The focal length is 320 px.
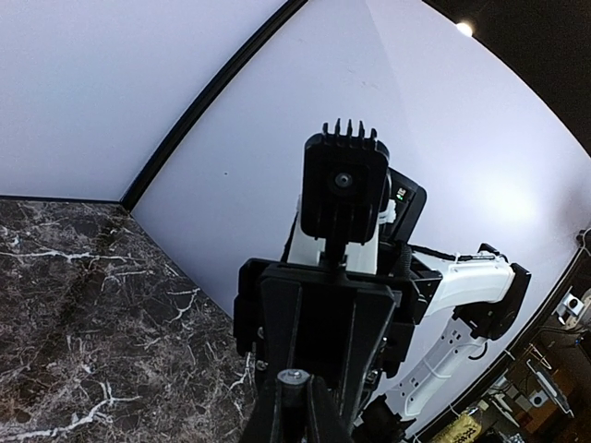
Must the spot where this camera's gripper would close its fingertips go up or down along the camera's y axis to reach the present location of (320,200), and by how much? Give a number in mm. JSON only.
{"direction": "up", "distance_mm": 64}

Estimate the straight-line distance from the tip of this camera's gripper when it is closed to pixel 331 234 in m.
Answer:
0.075

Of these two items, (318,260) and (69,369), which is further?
(69,369)

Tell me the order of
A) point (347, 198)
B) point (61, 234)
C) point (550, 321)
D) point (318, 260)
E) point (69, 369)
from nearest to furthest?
1. point (347, 198)
2. point (318, 260)
3. point (69, 369)
4. point (61, 234)
5. point (550, 321)

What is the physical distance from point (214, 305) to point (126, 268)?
0.215 metres

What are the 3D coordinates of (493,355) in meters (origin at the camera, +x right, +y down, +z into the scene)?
(0.530, 0.342, 0.647)

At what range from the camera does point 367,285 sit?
16.1 centimetres

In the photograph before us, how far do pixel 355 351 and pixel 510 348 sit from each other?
0.791 m

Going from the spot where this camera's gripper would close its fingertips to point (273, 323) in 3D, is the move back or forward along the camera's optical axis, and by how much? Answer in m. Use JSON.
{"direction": "forward", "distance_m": 0.040}

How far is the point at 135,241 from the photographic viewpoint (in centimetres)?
64.1

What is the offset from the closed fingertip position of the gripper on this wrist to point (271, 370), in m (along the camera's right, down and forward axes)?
(-0.009, 0.002, 0.020)

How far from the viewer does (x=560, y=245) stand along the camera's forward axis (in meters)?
0.613

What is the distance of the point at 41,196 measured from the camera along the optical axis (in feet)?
1.628

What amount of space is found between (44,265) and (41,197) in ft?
0.706

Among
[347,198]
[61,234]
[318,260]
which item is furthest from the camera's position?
[61,234]

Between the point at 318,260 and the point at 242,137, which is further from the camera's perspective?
the point at 242,137

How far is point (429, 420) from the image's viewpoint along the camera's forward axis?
677mm

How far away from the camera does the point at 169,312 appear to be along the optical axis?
530 millimetres

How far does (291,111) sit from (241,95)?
14.0 centimetres

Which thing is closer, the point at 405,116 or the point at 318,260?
the point at 318,260

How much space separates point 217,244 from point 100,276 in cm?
34.1

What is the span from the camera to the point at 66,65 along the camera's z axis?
1.221ft

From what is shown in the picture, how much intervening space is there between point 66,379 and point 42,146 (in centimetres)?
40.0

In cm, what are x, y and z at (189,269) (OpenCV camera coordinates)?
(-25.0, 11.8, 77.9)

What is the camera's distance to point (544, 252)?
0.624m

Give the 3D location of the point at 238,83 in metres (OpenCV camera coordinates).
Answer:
(-0.127, -0.360, 0.761)

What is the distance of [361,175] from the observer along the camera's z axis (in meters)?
0.132
